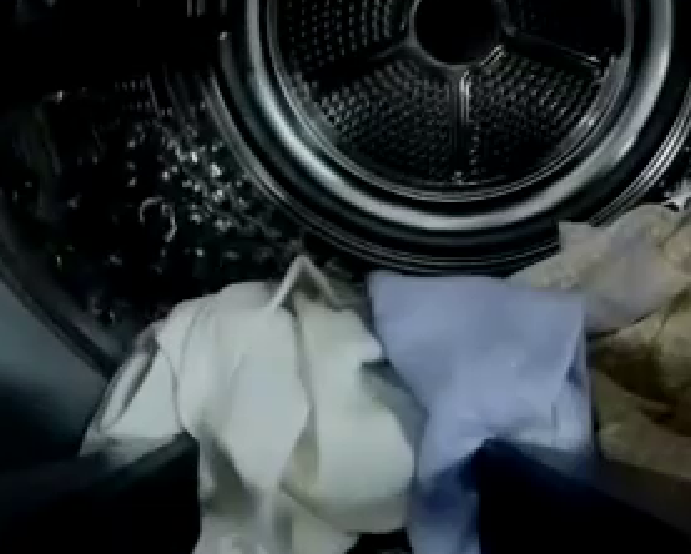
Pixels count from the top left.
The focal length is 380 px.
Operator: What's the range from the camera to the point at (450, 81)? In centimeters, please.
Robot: 38.8
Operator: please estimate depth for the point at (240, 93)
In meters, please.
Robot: 0.388
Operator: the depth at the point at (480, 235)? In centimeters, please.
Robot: 44.5
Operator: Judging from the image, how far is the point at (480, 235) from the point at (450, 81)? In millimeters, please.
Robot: 186
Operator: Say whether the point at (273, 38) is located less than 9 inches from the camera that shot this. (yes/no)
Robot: no
